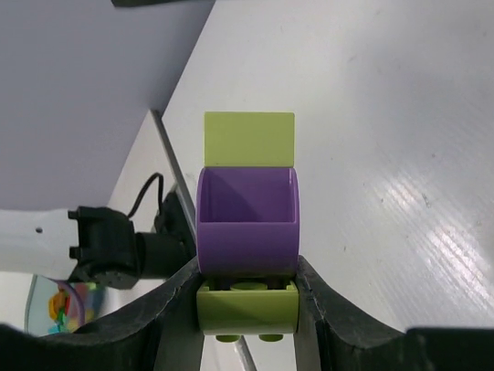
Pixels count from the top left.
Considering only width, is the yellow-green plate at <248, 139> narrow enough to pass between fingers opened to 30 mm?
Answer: Yep
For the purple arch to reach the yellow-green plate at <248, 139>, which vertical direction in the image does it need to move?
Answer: Up
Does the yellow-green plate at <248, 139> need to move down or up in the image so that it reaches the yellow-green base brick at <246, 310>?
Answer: Down
